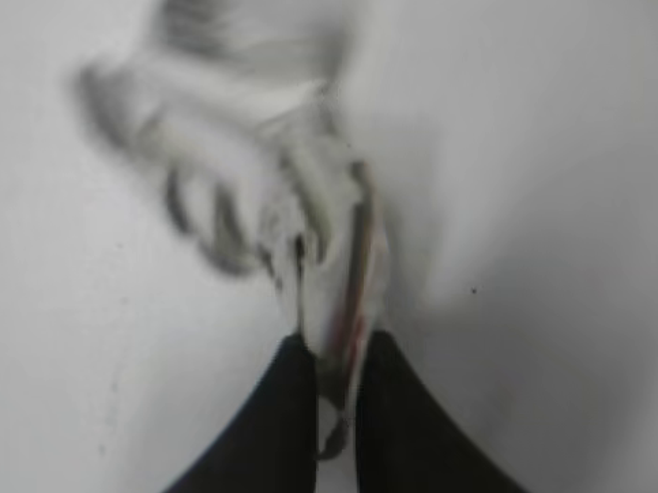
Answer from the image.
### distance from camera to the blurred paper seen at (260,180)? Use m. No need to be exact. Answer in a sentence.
In this image, the depth of the blurred paper seen at (260,180) is roughly 0.12 m.

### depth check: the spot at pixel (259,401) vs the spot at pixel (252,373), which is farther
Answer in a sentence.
Measured from the camera, the farther of the spot at pixel (259,401) and the spot at pixel (252,373) is the spot at pixel (252,373).

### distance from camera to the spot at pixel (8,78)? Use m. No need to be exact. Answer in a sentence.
In camera coordinates, the spot at pixel (8,78) has a depth of 0.11 m.

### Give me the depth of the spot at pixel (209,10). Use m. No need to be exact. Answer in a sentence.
Along the camera's viewing axis, the spot at pixel (209,10) is 0.11 m out.

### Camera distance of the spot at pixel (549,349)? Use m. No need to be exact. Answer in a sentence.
The spot at pixel (549,349) lies at roughly 0.12 m from the camera.

